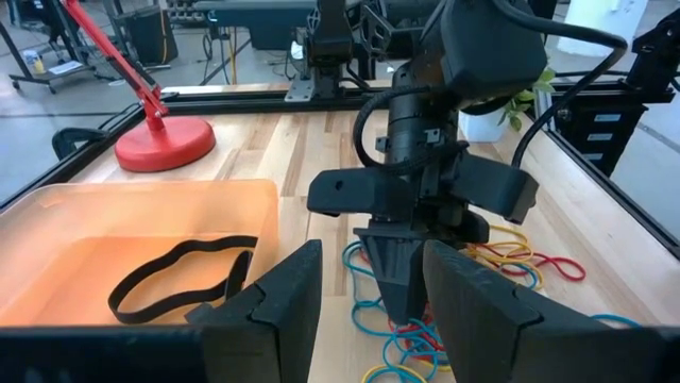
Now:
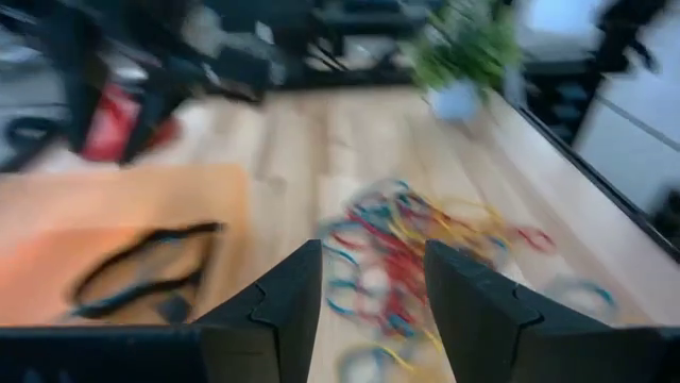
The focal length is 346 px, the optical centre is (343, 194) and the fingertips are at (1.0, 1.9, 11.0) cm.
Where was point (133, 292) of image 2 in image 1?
[167, 301]
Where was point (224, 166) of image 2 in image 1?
[256, 182]
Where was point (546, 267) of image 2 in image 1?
[576, 296]
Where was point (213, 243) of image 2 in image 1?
[243, 257]
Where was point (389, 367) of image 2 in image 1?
out of view
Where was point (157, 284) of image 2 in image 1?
[190, 295]
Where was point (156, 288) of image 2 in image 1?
[190, 299]
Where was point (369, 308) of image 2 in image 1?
[395, 330]
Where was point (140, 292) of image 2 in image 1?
[175, 302]
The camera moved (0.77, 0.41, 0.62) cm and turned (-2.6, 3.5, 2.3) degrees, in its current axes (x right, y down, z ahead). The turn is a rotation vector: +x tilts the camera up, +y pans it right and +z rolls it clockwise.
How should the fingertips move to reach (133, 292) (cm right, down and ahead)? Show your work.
Match in image 1: (167, 301)
Lens distortion: small, but the point shifts too little to triangulate reliably
Estimated depth ≈ 28.2 cm
Right of the camera ≈ -17.3 cm
Down from the camera ≈ 8.0 cm
Offset = (right, down, depth) − fingertips = (-17.3, 8.0, 28.2) − (1.0, 1.9, 11.0) = (-18.3, 6.1, 17.2) cm
Between the fingers? no
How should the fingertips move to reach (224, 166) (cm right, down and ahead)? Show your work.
Match in image 1: (256, 182)
Lens distortion: small
Corrected for the turn = (256, 182) rotated by (2.6, -3.5, -2.3) degrees = (232, 170)
Disparity in x = 232 − 224 = 8 px, too small to triangulate
Estimated depth ≈ 33.5 cm
Right of the camera = (x − centre x) × depth / focal length = (224 − 343) × 33.5 / 346 = -11.5 cm
Down from the camera = (y − centre y) × depth / focal length = (166 − 194) × 33.5 / 346 = -2.7 cm
Offset = (right, down, depth) − fingertips = (-11.5, -2.7, 33.5) − (1.0, 1.9, 11.0) = (-12.5, -4.6, 22.5) cm
Between the fingers? no
